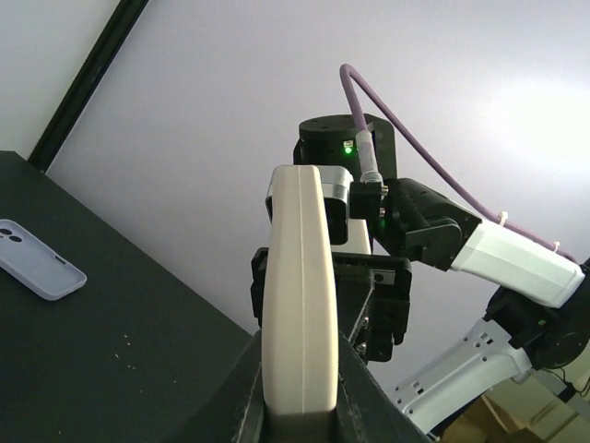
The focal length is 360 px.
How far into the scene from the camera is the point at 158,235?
0.788m

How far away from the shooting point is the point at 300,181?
92 millimetres

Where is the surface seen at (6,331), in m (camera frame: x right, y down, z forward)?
(-0.326, 0.122, 0.404)

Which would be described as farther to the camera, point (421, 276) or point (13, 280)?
point (421, 276)

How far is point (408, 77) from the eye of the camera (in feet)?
2.234

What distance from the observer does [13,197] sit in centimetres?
60.0

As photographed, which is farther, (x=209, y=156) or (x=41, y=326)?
(x=209, y=156)

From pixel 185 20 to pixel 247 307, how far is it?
60.0 cm

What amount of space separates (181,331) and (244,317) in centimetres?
21.7

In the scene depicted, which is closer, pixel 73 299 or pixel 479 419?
pixel 73 299

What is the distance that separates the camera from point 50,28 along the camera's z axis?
60.0 cm

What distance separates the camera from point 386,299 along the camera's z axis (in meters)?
0.234

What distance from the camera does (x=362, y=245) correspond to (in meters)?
0.234

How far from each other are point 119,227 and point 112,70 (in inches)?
12.91

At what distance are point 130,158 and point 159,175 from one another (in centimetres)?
7.2

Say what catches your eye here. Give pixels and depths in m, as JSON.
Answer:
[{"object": "empty pale lavender phone case", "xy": [37, 271], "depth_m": 0.495}]

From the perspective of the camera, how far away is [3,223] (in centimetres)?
53.0

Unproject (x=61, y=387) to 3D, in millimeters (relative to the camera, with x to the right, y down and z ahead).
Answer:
(-257, 178, 391)
